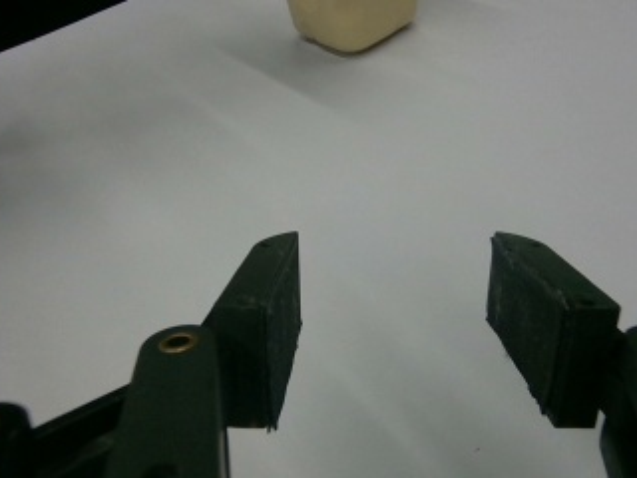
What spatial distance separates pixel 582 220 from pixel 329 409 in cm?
14.2

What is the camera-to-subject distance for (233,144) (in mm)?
284

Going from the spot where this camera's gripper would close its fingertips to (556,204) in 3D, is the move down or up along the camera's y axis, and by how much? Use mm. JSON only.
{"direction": "up", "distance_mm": 23}

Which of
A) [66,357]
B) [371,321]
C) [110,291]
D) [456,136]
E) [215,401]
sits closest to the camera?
[215,401]

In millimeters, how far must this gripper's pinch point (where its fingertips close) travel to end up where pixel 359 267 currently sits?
89

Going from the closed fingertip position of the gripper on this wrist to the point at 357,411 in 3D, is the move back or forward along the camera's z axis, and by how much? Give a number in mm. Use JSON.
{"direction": "forward", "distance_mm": 48}

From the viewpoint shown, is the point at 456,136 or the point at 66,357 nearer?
the point at 66,357

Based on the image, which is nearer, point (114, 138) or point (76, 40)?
point (114, 138)

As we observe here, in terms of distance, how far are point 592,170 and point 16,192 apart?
344mm

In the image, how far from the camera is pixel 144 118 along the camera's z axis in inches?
12.80

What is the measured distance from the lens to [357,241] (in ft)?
0.689

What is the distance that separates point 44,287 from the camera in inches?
9.26

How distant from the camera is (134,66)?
385 millimetres

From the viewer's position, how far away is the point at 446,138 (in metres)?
0.246

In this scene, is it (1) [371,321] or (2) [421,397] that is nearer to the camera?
(2) [421,397]

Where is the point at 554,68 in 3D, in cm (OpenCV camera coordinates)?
(15.4, -11.2, 26.8)

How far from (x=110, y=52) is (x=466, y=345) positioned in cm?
40.8

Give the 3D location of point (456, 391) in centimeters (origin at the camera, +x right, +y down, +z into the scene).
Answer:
(5.1, 5.6, 15.5)

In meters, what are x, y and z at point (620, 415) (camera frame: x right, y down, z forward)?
(0.046, 0.027, 0.062)

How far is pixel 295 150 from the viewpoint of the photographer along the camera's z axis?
0.267 metres

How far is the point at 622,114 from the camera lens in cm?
22.9

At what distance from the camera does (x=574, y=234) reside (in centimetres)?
18.6

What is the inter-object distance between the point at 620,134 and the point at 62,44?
48.6 cm

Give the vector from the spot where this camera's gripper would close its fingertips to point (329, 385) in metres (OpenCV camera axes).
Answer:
(-0.015, 0.050, 0.056)

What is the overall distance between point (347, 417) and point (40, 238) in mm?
208

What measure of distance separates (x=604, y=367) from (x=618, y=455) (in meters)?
0.013

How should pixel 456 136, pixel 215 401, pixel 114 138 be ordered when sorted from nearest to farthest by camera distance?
pixel 215 401 → pixel 456 136 → pixel 114 138
